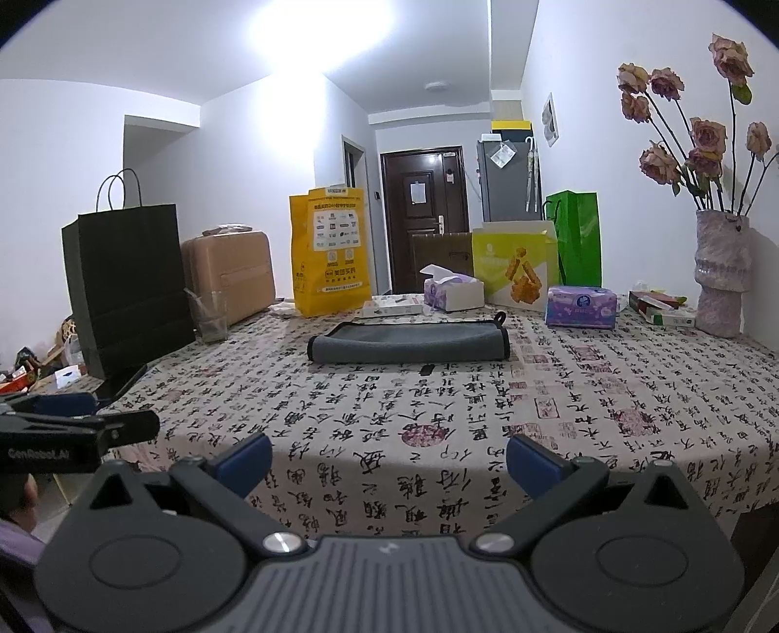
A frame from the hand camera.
> How wide does the hand have to open to take the box at (450, 291)? Roughly is fine.
9 cm
> How much length does the box at (450, 291) have? Roughly is fine.
15 cm
> The purple tissue pack and the green bag: which of them is farther from the lens?
the green bag
> depth of the box at (450, 291)
Roughly is fine.
78 cm
